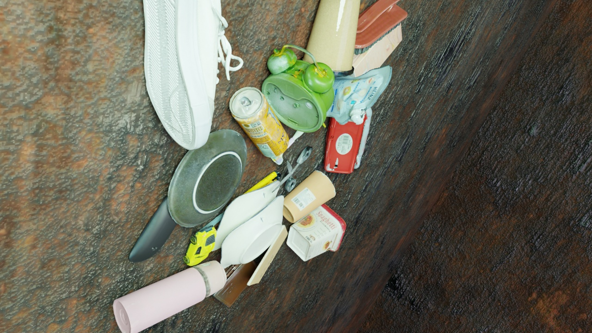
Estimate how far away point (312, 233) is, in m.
1.06
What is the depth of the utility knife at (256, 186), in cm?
83.5
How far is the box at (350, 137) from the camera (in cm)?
98.7
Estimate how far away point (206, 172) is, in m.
0.68
